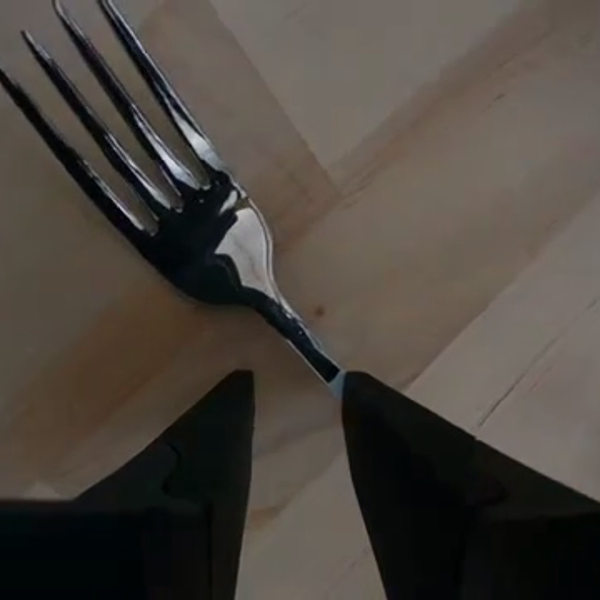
Q: Does reaching the fork near (202, 235) mean moving the hand left or right?
A: For alignment with the fork near (202, 235), the direction of travel is left.
